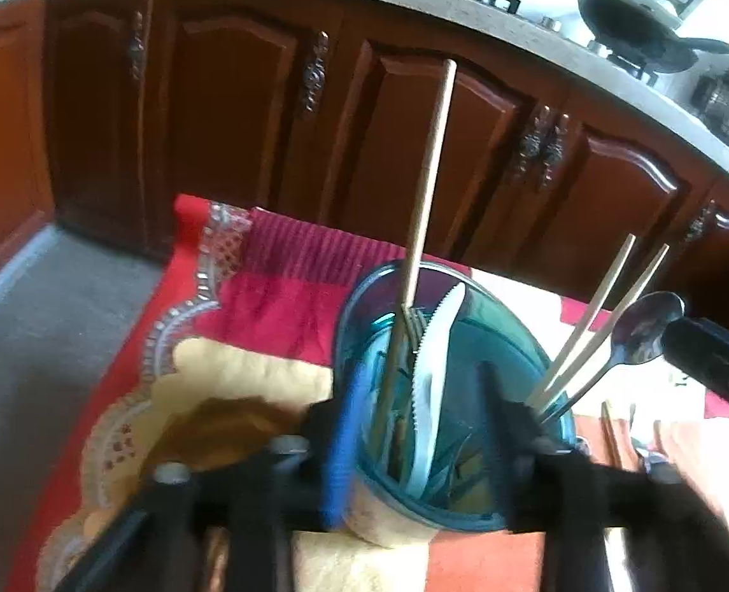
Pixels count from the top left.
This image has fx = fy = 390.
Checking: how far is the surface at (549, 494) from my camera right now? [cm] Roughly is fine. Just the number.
7
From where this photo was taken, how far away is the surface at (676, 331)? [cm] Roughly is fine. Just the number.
11
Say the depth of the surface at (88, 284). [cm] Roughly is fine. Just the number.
89
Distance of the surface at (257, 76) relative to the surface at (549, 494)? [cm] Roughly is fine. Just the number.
73
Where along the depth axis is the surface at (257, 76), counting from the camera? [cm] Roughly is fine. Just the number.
61
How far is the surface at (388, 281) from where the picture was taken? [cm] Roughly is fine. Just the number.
17
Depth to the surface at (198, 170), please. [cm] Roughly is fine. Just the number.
76
